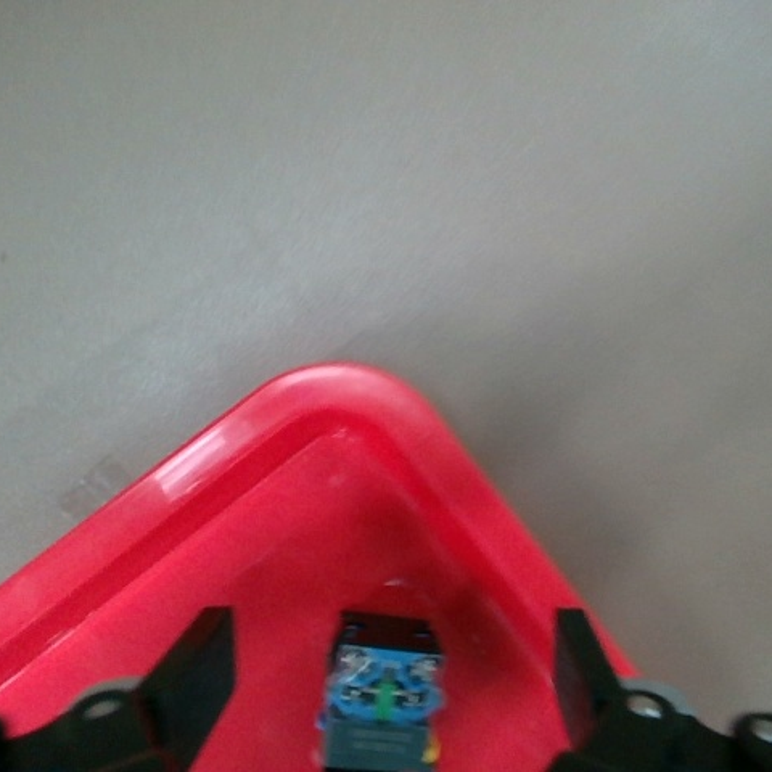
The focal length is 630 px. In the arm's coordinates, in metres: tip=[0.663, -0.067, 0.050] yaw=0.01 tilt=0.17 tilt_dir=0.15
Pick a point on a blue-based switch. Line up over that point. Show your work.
Blue-based switch: at (383, 695)
Spot straight below the gripper: (378, 556)
Error right in the picture ≈ -0.001 m
Error up in the picture ≈ -0.034 m
Picture right, in the arm's axes = (cos(yaw), sin(yaw)) = (cos(0.01), sin(0.01)) = (1.000, 0.010)
Picture up, in the arm's axes = (-sin(yaw), cos(yaw)) = (-0.010, 1.000)
Move = error right × picture right + error up × picture up = -0.001 × (1.000, 0.010) + (-0.034) × (-0.010, 1.000) = (-0.001, -0.034) m
Target = tip + move = (0.663, -0.067) + (-0.001, -0.034) = (0.662, -0.101) m
Length of the move = √((-0.001)² + (-0.034)²) = 0.034 m
Lined up before the move (within 0.02 m)? 0.034 ≥ 0.02, so no
